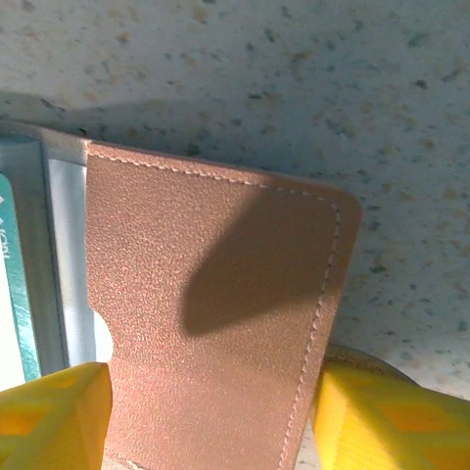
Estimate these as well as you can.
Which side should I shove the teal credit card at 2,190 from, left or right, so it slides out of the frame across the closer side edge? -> right
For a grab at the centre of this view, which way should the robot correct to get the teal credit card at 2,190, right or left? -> left
